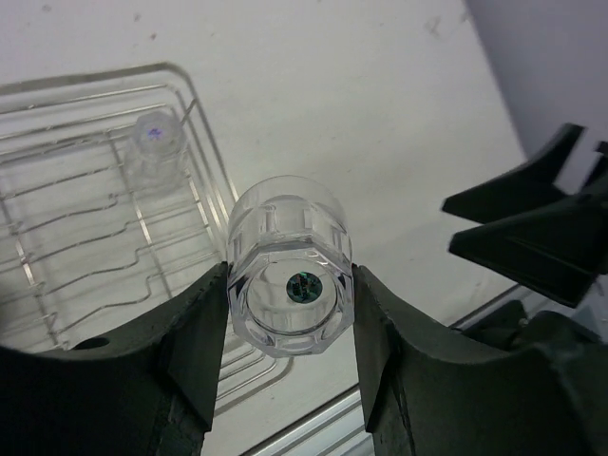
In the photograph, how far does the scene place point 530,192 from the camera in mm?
306

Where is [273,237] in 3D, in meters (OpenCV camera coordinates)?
(-0.014, 0.003, 0.137)

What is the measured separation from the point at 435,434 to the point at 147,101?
1.512 feet

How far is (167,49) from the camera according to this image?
0.445 metres

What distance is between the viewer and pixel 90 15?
16.43 inches

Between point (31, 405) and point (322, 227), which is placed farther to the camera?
point (322, 227)

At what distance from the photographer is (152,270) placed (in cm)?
40.5

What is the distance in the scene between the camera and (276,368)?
44.0cm

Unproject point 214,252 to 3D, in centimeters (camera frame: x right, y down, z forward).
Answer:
(-11.2, 2.5, 43.3)

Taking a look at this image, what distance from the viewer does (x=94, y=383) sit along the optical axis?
5.5cm

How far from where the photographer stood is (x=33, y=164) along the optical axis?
1.238 ft

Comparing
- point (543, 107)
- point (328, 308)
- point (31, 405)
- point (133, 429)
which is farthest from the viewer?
point (543, 107)

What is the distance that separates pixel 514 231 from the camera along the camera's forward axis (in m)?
0.233

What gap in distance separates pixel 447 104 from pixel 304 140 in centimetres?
27.0

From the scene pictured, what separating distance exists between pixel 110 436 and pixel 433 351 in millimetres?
59

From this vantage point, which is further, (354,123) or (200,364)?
(354,123)

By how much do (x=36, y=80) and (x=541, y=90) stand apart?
2.399 feet

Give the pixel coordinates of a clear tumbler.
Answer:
[286, 229]
